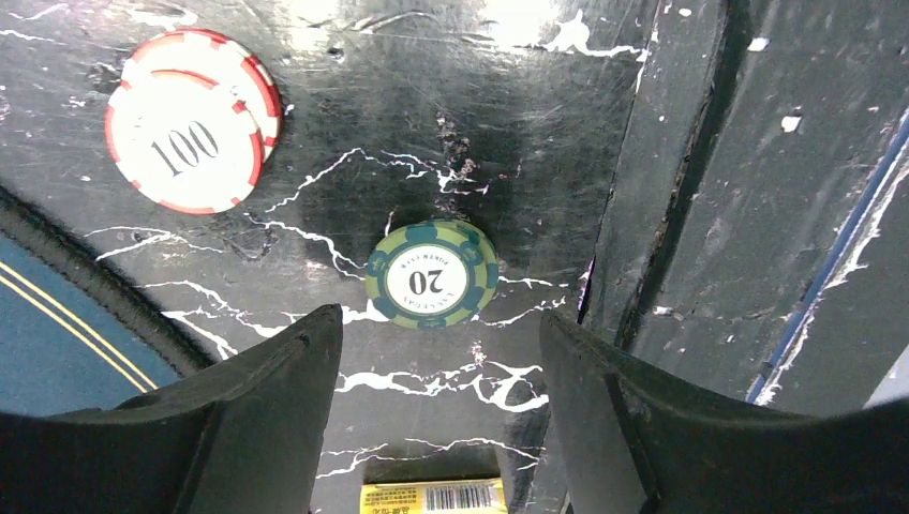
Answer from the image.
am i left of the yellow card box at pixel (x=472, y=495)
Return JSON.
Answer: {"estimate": true}
